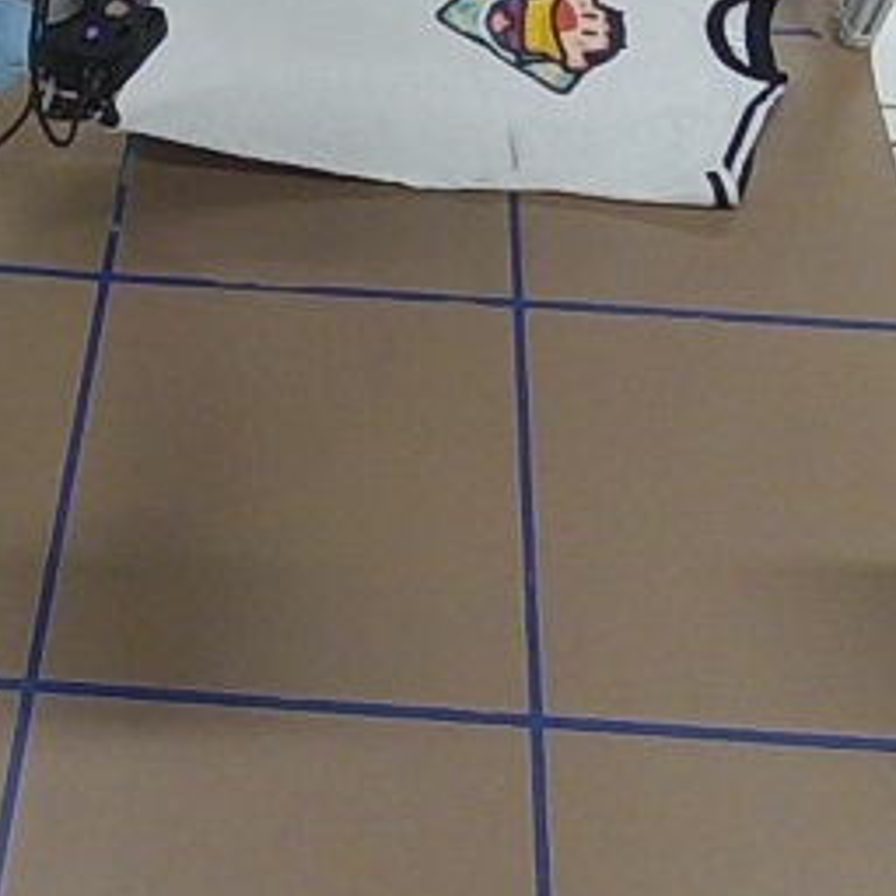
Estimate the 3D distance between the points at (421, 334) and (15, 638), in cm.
45.9
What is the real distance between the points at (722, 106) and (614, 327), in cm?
32.0
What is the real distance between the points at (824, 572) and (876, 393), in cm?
19.8
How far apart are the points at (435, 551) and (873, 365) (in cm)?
45.6
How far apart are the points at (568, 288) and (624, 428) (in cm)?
16.1
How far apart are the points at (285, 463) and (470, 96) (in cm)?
48.6
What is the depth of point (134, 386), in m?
1.185
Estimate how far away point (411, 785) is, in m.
0.978
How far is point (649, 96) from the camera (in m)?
1.394
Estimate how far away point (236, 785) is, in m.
0.977
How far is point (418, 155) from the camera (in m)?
1.344
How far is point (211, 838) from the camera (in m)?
0.957
